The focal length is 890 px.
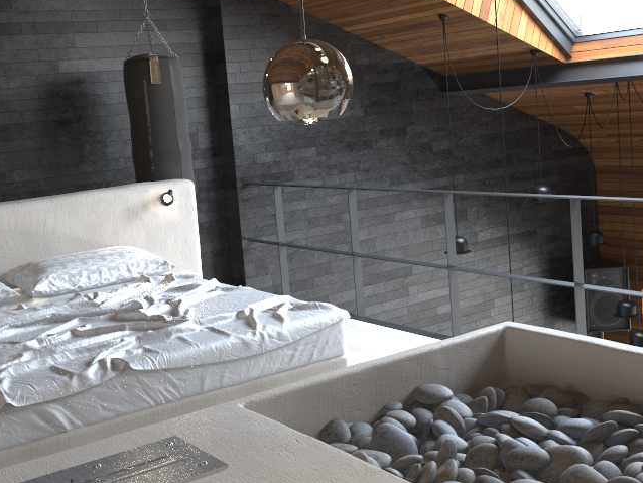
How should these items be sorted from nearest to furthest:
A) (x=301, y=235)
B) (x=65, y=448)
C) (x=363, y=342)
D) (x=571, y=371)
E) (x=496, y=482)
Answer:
1. (x=496, y=482)
2. (x=65, y=448)
3. (x=571, y=371)
4. (x=363, y=342)
5. (x=301, y=235)

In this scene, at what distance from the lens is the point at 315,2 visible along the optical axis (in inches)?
289

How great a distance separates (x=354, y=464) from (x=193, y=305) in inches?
77.0

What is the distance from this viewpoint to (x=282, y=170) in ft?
25.0

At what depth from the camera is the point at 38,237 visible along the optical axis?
500 cm

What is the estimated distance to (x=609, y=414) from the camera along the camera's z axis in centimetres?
298

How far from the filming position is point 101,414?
3.21 m

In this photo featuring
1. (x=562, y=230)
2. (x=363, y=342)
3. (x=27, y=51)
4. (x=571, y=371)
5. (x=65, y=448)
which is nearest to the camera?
(x=65, y=448)

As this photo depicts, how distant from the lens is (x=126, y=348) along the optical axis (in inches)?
136

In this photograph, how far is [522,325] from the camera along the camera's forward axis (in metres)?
3.59

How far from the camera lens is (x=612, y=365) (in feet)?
10.6

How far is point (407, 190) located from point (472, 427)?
287 centimetres

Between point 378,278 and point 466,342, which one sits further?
point 378,278

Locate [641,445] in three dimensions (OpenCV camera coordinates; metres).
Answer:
(0.95, 0.61, 2.79)

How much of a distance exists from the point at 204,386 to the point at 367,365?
0.68m

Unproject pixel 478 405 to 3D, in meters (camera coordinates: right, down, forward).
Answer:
(0.56, 0.59, 3.32)

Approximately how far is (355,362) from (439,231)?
373 cm

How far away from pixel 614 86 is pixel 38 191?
16.2ft

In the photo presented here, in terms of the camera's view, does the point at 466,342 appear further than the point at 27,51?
No

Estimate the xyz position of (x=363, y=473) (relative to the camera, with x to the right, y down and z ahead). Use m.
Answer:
(0.10, 0.58, 2.29)

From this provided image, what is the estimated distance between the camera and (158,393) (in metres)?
3.34

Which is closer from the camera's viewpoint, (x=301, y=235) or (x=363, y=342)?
(x=363, y=342)

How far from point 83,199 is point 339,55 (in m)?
4.00
